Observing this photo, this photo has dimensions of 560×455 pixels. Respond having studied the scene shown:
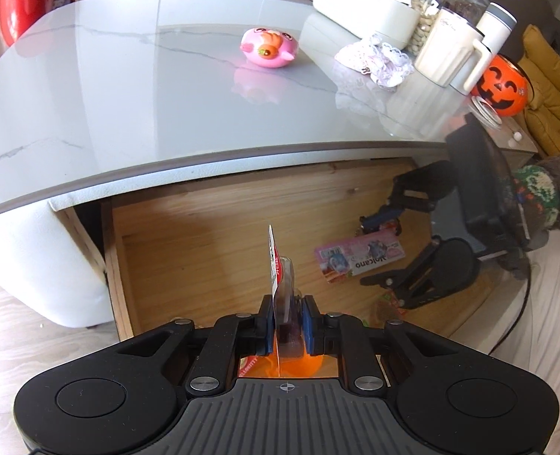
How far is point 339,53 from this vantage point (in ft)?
0.951

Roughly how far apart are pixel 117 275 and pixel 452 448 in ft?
0.799

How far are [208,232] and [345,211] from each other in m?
0.183

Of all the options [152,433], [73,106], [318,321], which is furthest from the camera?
[73,106]

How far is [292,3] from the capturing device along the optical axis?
0.484 metres

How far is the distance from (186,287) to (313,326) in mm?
207

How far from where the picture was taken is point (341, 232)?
0.359 metres

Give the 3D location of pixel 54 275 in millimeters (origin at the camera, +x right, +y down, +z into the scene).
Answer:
(-172, 34, 163)

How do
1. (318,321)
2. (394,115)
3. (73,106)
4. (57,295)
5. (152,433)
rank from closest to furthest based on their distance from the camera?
1. (152,433)
2. (318,321)
3. (73,106)
4. (57,295)
5. (394,115)

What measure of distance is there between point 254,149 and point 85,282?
173 millimetres

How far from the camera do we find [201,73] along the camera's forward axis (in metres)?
0.200

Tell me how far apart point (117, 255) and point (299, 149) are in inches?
6.91

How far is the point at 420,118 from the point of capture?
0.266m

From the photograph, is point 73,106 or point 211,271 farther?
point 211,271

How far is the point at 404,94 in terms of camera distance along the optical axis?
0.294 metres

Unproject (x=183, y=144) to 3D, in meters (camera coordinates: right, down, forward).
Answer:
(-0.055, -0.048, 0.150)

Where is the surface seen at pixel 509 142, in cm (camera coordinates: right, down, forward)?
(43.9, -17.0, 39.2)

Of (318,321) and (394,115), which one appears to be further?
(394,115)

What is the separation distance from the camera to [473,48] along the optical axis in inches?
12.21

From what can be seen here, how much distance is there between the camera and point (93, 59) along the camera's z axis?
7.45 inches

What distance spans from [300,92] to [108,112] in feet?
0.492

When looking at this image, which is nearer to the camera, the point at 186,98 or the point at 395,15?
the point at 186,98

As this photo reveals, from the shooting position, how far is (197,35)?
25.2cm
